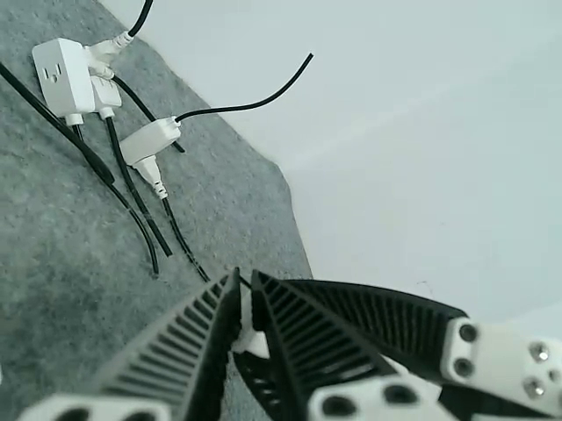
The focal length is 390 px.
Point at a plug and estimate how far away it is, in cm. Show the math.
Pixel: (59, 59)
Edge pixels: (42, 88), (88, 75)
Size in the image = √((88 − 42)² + (88 − 75)²) = 48 px
Real size ≈ 3.2 cm
Distance from the camera = focal length × real size / size in the image = 390 × 3.2 / 48 = 26.0 cm
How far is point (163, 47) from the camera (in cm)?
48.6
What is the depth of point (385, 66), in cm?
64.6
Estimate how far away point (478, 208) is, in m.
0.655
